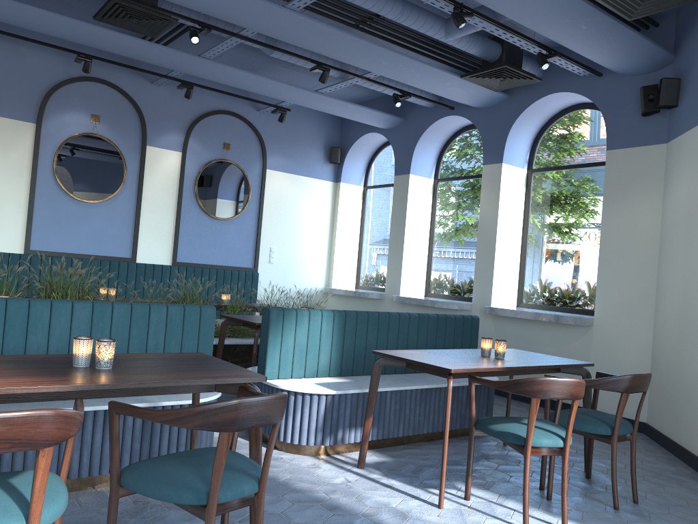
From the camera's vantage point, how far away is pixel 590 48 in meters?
5.30

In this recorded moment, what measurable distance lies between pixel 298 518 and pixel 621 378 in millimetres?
1987

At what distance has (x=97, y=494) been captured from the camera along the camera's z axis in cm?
310

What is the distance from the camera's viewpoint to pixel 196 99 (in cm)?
826

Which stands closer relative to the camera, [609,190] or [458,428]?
[458,428]

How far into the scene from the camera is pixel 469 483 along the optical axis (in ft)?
11.3

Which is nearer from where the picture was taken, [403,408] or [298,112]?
[403,408]

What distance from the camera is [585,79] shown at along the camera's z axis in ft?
20.7

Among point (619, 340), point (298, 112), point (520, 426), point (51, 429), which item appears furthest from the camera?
point (298, 112)

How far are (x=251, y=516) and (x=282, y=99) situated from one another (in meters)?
6.03

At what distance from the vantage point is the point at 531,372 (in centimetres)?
402

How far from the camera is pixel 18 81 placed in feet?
22.8

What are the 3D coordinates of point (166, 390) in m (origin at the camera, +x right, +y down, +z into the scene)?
(-0.76, 0.53, 2.51)

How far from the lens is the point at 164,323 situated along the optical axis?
147 inches

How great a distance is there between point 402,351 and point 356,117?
5.05 m

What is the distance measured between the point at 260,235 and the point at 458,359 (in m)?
5.59

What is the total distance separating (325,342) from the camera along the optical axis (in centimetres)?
448

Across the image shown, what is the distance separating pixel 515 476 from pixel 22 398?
3.02 meters

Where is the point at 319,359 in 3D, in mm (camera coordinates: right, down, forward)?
(-218, 721, 4453)

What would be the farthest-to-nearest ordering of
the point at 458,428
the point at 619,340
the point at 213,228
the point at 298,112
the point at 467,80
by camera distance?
the point at 298,112 → the point at 213,228 → the point at 467,80 → the point at 619,340 → the point at 458,428

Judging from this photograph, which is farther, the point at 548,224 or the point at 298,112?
the point at 298,112

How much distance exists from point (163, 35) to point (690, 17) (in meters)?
5.60

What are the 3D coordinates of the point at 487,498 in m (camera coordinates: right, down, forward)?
(0.80, 1.37, 3.51)
